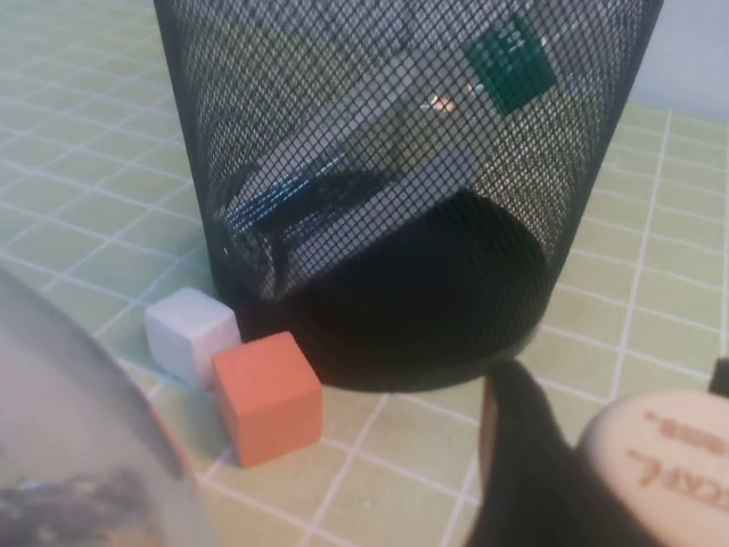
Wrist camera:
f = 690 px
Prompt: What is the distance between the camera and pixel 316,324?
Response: 0.349 metres.

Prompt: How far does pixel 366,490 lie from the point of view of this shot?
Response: 0.306 metres.

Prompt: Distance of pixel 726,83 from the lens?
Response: 0.601 metres.

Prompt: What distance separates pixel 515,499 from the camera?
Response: 0.069 metres.

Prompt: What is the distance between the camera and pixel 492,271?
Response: 0.327 metres.

